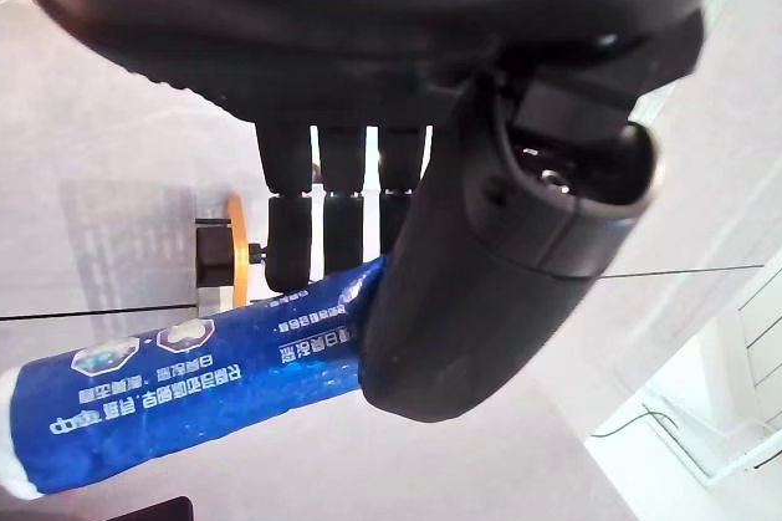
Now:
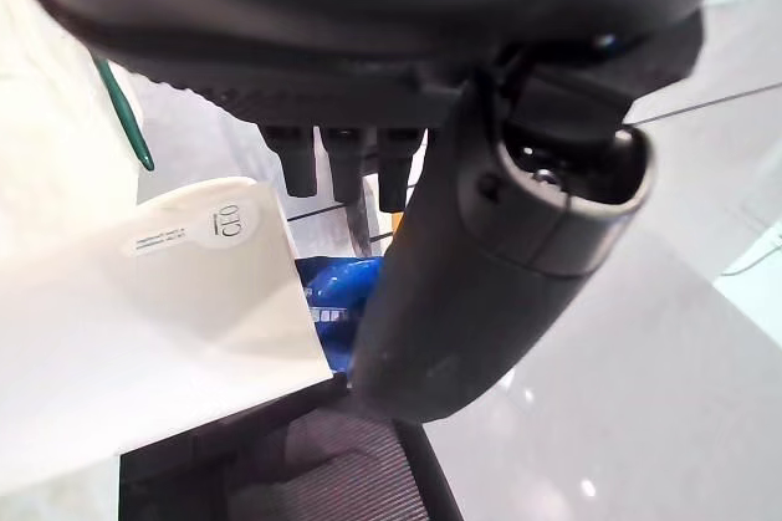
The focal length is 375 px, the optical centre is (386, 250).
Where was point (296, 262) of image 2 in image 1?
moved
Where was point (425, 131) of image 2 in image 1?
on the gripper
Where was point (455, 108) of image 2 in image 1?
on the gripper
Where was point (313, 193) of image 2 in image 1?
moved
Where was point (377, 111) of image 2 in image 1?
on the gripper
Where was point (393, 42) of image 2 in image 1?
on the gripper
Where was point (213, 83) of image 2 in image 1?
on the gripper
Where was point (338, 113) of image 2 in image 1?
on the gripper
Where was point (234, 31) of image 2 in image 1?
on the gripper
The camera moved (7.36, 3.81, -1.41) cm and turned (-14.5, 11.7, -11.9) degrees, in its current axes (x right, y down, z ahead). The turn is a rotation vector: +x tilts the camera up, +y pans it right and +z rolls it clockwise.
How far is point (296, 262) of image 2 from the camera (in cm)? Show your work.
In image 1: it moved, so can't triangulate
Depth ~ 6.2 cm
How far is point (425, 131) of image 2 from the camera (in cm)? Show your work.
In image 1: it moves with the camera, so can't triangulate
Depth ~ 10.8 cm
